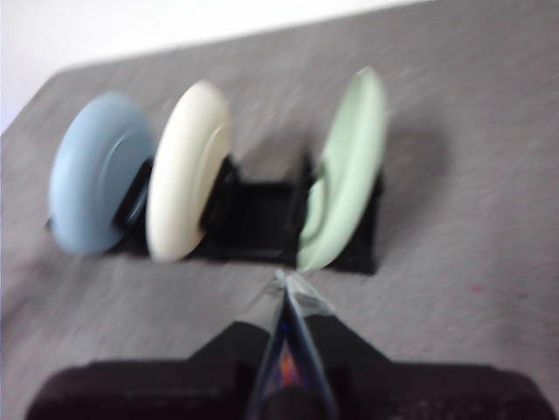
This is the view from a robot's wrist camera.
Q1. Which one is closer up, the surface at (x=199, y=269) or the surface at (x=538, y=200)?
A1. surface at (x=538, y=200)

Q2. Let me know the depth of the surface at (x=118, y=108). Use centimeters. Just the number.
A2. 45.4

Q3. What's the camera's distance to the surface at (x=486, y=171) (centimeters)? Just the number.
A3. 43.1

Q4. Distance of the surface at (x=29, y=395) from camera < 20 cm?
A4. Nope

